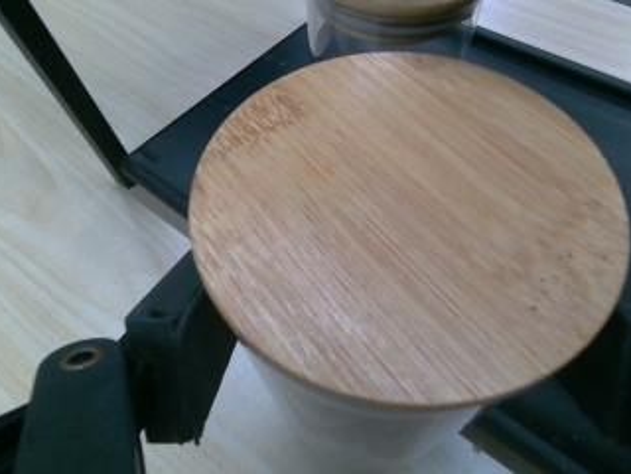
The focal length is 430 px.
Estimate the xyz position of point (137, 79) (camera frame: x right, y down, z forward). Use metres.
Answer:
(-0.107, -0.094, 0.264)

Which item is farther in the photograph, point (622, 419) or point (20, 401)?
point (20, 401)

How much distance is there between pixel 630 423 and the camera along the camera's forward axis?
0.220 ft

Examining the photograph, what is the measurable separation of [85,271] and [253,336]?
0.545ft

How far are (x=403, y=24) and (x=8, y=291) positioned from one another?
0.628 feet

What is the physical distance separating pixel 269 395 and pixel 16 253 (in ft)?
0.442

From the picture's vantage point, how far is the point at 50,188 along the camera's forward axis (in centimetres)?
22.1

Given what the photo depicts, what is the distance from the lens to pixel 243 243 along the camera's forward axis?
0.204 ft

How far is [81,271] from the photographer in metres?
0.194

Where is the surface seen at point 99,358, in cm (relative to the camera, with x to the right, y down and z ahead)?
(-3.2, 1.8, 6.5)

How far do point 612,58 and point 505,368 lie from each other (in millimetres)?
295

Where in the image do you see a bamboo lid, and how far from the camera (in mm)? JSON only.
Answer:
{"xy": [407, 228], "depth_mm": 62}

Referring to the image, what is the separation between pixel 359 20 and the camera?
13.5 cm

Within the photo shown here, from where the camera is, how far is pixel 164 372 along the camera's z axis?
0.224 feet

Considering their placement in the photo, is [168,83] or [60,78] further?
[168,83]

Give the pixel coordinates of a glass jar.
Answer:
(359, 415)

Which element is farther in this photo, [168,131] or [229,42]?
[229,42]

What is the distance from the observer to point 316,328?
0.055 m

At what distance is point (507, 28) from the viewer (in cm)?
27.8
